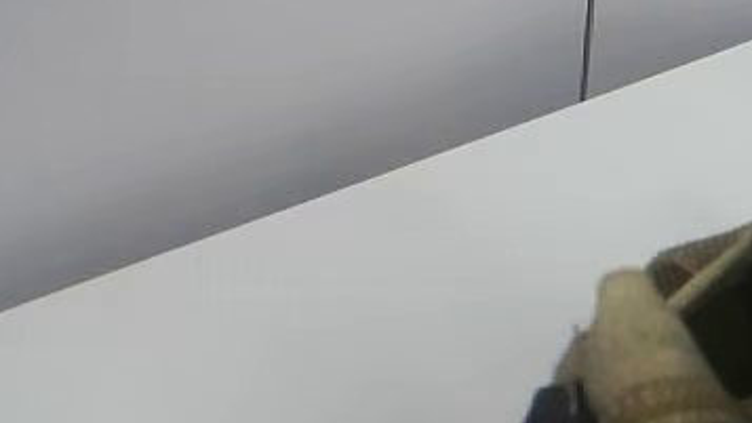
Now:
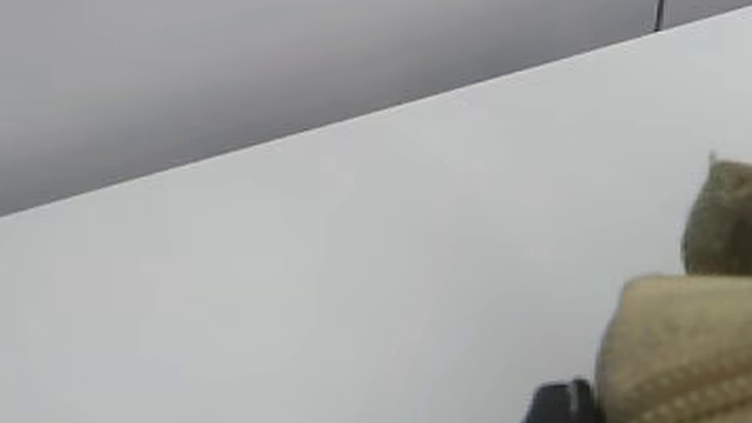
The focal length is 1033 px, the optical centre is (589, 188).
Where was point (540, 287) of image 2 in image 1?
[471, 375]
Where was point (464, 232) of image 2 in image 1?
[392, 324]
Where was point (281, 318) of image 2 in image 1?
out of view
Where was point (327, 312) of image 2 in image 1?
[254, 420]
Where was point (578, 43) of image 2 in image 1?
[503, 117]
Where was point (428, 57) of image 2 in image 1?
[351, 143]
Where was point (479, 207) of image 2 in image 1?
[407, 296]
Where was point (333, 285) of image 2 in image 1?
[259, 391]
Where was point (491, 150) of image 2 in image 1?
[418, 236]
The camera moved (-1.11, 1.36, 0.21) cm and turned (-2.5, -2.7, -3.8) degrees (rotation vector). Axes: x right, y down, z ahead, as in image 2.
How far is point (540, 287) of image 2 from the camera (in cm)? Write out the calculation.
In image 1: (471, 375)
Lens distortion: small
Corrected for the turn = (471, 375) rotated by (2.5, 2.7, 3.8) degrees = (510, 322)
Shift in y = 322 − 287 = 35 px
Pixels from centre = 322 − 188 = 134 px
Depth = (focal length × move down − pixels from centre × move ahead) / shift = (1033 × 1.36 − 134 × 0.21) / 35 = (1404.88 − 28.14) / 35 = 1376.74 / 35 = 39.3 cm
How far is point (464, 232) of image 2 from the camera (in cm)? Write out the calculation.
In image 1: (392, 324)
Lens distortion: small
Corrected for the turn = (392, 324) rotated by (2.5, 2.7, 3.8) degrees = (436, 266)
Shift in y = 266 − 232 = 34 px
Pixels from centre = 266 − 188 = 78 px
Depth = (focal length × move down − pixels from centre × move ahead) / shift = (1033 × 1.36 − 78 × 0.21) / 34 = (1404.88 − 16.38) / 34 = 1388.5 / 34 = 40.8 cm
